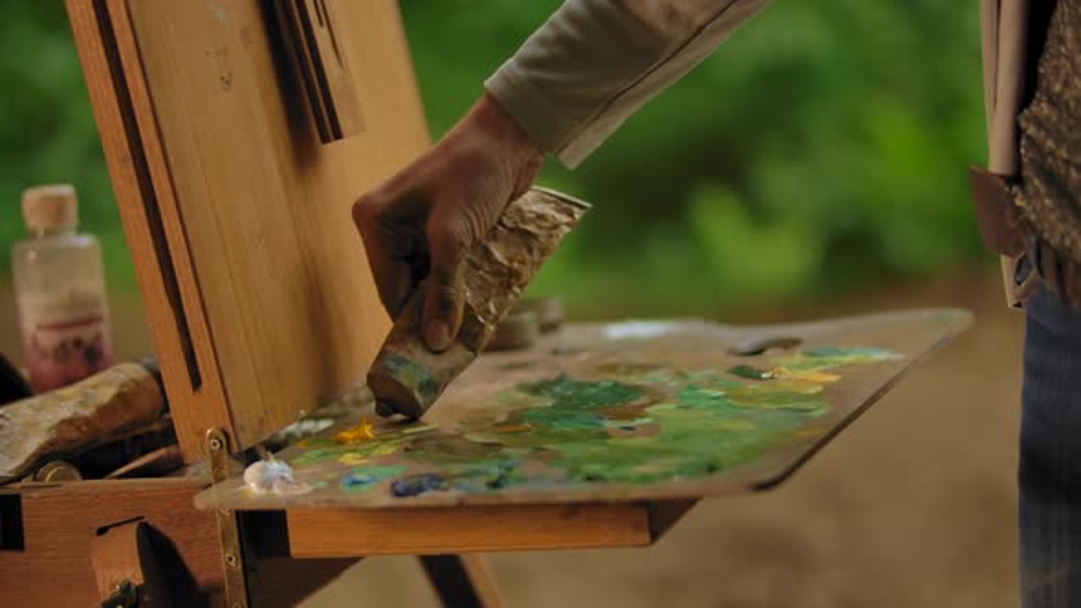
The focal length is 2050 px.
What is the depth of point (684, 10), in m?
1.025
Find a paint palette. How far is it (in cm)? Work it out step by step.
Location: (614, 414)
Edge pixels: (196, 502), (966, 321)
Apparent size = √((966 − 196)² + (502 − 321)²) = 791 px
Physical size ≈ 38.9 cm
Distance = focal length × physical size ÷ apparent size = 2050 × 38.9 ÷ 791 = 100.8 cm
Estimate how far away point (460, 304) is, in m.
1.056
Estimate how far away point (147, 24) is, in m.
0.974
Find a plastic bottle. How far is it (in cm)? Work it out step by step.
Location: (59, 292)
Edge pixels: (48, 185), (68, 383)
Apparent size = √((68 − 48)² + (383 − 185)²) = 199 px
Physical size ≈ 11.4 cm
Distance = focal length × physical size ÷ apparent size = 2050 × 11.4 ÷ 199 = 117.4 cm
